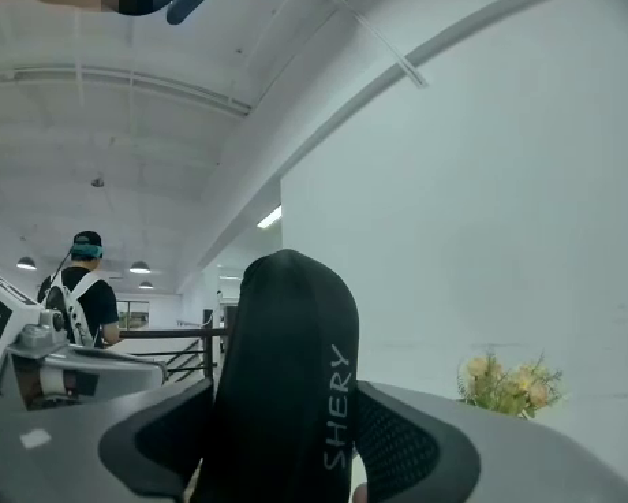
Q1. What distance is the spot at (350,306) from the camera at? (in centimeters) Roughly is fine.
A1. Roughly 11 cm.

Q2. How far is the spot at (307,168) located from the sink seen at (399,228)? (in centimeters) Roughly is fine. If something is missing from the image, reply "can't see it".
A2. can't see it

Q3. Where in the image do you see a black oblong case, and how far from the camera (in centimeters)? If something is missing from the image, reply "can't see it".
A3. (276,405), 7 cm

